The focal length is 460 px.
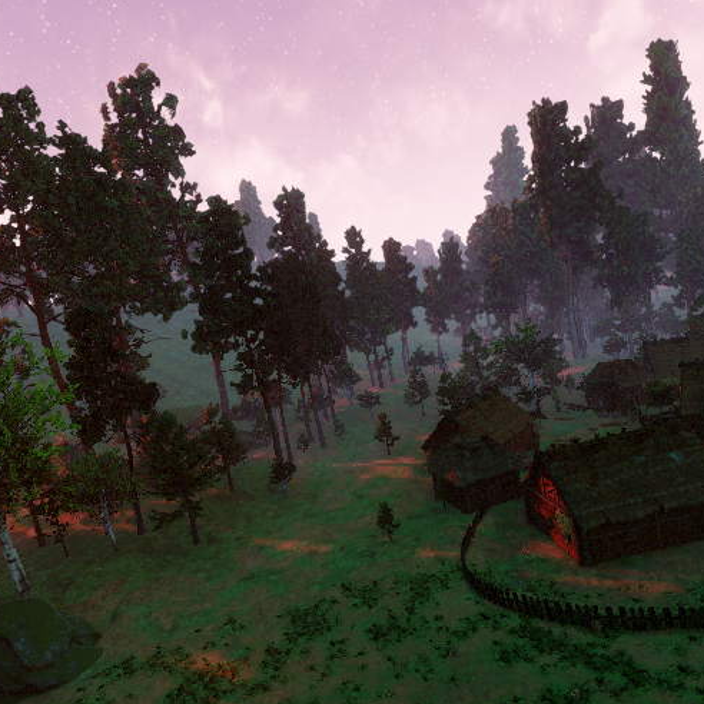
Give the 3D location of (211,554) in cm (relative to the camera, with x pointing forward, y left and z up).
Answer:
(4302, 1400, -2017)

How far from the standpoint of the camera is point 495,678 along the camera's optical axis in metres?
21.9

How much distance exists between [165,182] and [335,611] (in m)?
71.1

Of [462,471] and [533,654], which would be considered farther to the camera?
[462,471]

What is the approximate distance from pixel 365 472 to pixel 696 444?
34.3 m

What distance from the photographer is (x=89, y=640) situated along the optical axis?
104 feet

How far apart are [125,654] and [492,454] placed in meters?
35.6

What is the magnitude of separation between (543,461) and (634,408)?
34.9m

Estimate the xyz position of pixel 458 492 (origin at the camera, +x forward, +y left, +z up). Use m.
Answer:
(44.17, -10.21, -13.87)

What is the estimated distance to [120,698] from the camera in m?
25.5

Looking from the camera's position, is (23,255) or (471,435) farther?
(23,255)

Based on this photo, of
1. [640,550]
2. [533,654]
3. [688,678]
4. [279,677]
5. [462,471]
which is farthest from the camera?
[462,471]

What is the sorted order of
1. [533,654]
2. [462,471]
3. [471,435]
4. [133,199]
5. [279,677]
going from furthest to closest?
[133,199] > [471,435] > [462,471] > [279,677] > [533,654]

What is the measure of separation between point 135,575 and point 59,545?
13.9m

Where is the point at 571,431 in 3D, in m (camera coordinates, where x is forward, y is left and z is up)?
(62.09, -28.93, -10.90)

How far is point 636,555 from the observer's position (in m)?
34.2

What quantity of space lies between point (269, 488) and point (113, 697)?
3151cm

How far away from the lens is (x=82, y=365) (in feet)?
137

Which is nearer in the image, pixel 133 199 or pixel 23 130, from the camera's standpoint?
pixel 23 130

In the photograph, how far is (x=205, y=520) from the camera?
163 ft

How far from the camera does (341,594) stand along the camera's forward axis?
111ft

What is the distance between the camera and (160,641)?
31.3 meters

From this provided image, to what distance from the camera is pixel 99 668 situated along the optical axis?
29163 millimetres
